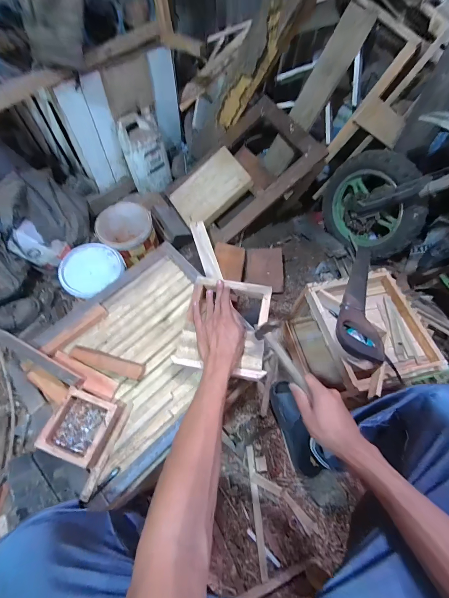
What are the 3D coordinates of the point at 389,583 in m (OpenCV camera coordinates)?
(0.196, 0.338, 0.323)

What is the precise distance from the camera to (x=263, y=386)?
0.826 meters

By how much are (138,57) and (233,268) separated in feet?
2.769

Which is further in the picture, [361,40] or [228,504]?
[361,40]

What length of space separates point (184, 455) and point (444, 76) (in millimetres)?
1157

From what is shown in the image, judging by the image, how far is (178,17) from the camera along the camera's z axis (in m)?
1.496

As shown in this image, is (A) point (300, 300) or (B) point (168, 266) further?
(A) point (300, 300)

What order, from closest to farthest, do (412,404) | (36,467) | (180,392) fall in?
(412,404) → (180,392) → (36,467)

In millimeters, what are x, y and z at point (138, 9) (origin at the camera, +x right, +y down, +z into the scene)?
(-291, -980, 922)

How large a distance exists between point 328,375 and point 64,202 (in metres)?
1.094

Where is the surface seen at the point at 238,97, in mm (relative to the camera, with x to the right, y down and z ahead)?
(55, -788, 1063)

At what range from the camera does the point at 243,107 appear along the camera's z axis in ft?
3.555

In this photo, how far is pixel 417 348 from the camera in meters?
0.656

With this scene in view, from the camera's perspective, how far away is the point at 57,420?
45.1cm

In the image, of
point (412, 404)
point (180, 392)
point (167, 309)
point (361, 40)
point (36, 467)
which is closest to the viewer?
point (412, 404)

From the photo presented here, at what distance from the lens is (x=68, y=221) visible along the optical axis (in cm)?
99.1

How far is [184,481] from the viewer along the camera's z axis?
0.265 metres

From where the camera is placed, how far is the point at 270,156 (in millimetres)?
1067

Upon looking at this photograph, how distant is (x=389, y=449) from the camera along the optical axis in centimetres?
42.2

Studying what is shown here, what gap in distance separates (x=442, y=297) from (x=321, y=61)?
0.930 m

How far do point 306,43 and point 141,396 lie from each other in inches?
61.51

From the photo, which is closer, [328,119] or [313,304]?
[313,304]

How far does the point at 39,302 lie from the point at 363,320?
1056mm
